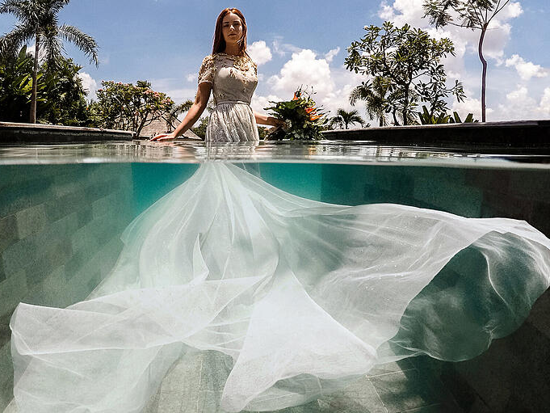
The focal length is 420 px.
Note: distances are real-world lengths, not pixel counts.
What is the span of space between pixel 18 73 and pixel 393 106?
59.5 ft

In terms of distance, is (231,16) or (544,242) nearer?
(544,242)

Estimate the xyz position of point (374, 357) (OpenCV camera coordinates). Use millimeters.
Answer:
(479, 734, 2075)

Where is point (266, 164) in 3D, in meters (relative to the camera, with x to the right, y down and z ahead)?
(-0.07, -0.36, 3.58)

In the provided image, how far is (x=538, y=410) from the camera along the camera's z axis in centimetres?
271

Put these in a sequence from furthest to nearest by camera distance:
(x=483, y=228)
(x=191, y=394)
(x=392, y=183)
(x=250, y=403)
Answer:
(x=392, y=183) → (x=191, y=394) → (x=483, y=228) → (x=250, y=403)

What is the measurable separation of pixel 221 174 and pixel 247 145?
90cm

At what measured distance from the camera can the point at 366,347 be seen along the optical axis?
6.82ft

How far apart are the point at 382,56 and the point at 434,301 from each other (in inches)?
696

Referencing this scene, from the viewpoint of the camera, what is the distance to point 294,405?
2184 mm

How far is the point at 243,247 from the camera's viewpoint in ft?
9.25

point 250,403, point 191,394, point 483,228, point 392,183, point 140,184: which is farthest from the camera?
point 140,184

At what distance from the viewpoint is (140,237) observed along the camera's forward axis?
10.8ft

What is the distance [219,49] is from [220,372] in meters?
3.23

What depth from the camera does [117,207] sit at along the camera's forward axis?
708 cm

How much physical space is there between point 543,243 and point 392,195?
1.92m

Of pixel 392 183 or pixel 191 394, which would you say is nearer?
pixel 191 394

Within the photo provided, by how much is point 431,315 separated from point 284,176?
2382mm

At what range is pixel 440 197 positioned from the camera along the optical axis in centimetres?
372

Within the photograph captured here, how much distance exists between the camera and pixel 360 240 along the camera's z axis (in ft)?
9.03

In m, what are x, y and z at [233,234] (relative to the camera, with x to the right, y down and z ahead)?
(-0.29, 0.20, 2.94)

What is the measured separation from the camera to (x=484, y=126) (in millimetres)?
4152

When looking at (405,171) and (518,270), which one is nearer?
(518,270)
